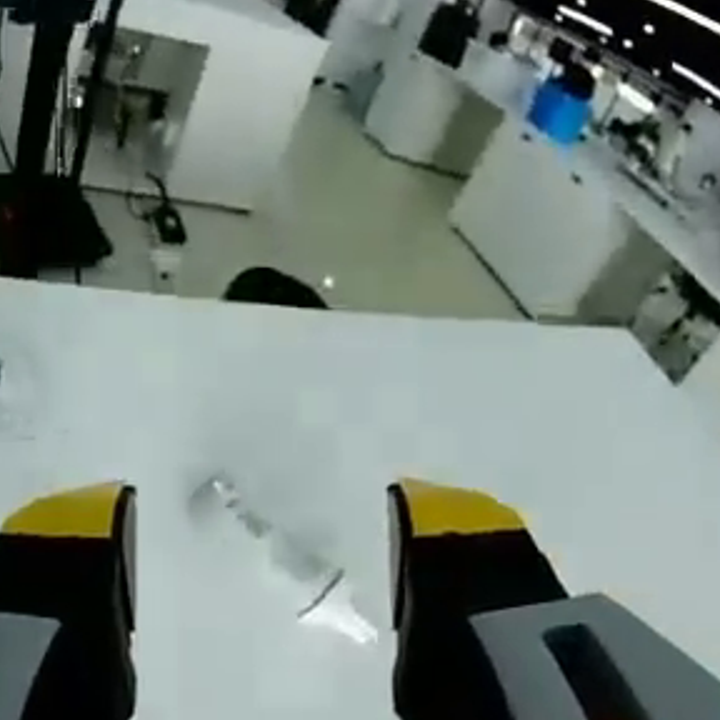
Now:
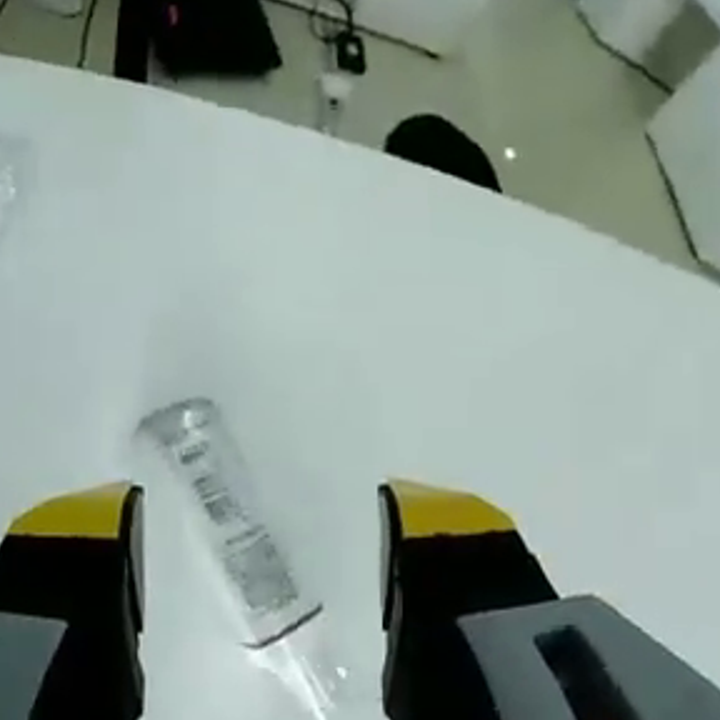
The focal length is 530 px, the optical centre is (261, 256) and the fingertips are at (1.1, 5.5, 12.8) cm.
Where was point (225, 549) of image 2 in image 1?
[272, 553]
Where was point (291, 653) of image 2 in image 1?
[337, 604]
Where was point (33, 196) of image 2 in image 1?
[54, 377]
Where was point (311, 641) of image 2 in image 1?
[347, 592]
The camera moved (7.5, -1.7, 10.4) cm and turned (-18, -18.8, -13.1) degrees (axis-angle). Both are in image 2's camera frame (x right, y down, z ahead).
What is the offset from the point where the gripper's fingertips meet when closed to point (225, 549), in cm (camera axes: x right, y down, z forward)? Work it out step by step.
In image 1: (272, 553)
Lens distortion: significant, but it mostly cancels in the depth
Corrected for the turn = (272, 553) rotated by (18, 18.8, 13.1) degrees = (395, 384)
Disparity in x = 395 − 225 = 170 px
Pixels from centre = 395 − 261 = 134 px
Depth = (focal length × move right − pixels from centre × move ahead) ÷ disparity = (530 × 7.5 − 134 × 10.4) ÷ 170 = (3975 − 1393.6) ÷ 170 = 2581.4 ÷ 170 = 15.2 cm
Right of the camera ≈ -1.1 cm
Down from the camera ≈ 9.5 cm
From the fingertips = (right, down, depth) − fingertips = (-1.1, 9.5, 15.2) − (1.1, 5.5, 12.8) = (-2.2, 4.0, 2.4) cm
Is that point where the fingertips would close? no
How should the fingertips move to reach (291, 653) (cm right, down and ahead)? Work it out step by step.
In image 1: (337, 604)
Lens distortion: significant, but it mostly cancels in the depth
Corrected for the turn = (337, 604) rotated by (18, 18.8, 13.1) degrees = (443, 444)
Disparity in y = 444 − 653 = -209 px
Pixels from centre = 444 − 256 = 188 px
Depth = (focal length × move down − pixels from centre × move ahead) ÷ disparity = (530 × (-1.7) − 188 × 10.4) ÷ (-209) = (-901 − 1955.2) ÷ (-209) = -2856.2 ÷ (-209) = 13.7 cm
Right of the camera ≈ 1.0 cm
Down from the camera ≈ 13.0 cm
From the fingertips = (right, down, depth) − fingertips = (1.0, 13.0, 13.7) − (1.1, 5.5, 12.8) = (-0.1, 7.5, 0.9) cm
Is that point where the fingertips would close? no
